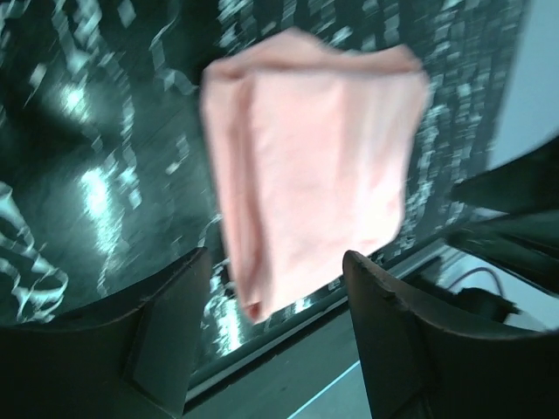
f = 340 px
In this image, the depth of the point at [415, 278] is roughly fifty-seven centimetres.
A straight line from the point at [202, 328] to the point at [48, 164] would be eighteen centimetres long.
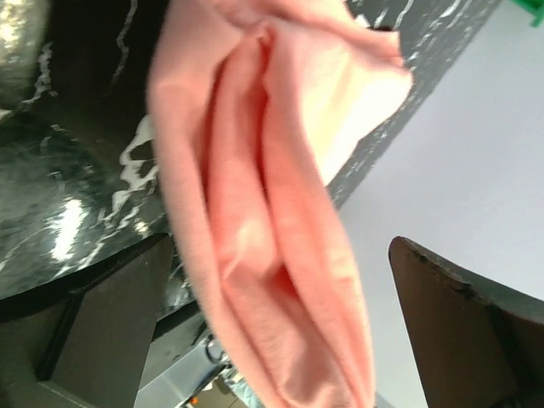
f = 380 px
In this image, the depth of the point at [433, 212] is roughly seventy centimetres.
A straight line from the point at [249, 281] to the point at [433, 212] would be sixty-two centimetres long.
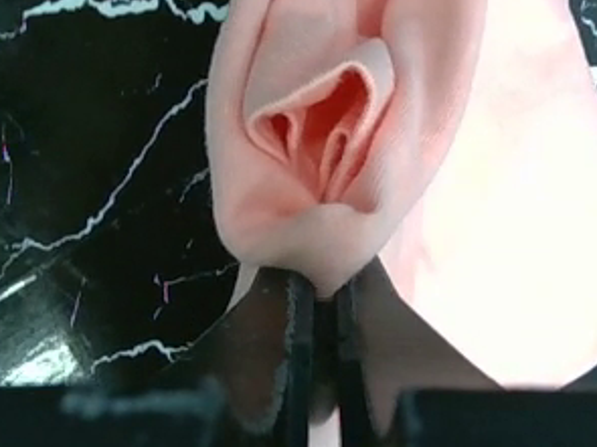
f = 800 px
In this image, the depth of the point at [140, 164] is roughly twenty-three centimetres.
A straight line from the point at [69, 179] to the point at [140, 164] would be two centimetres long.
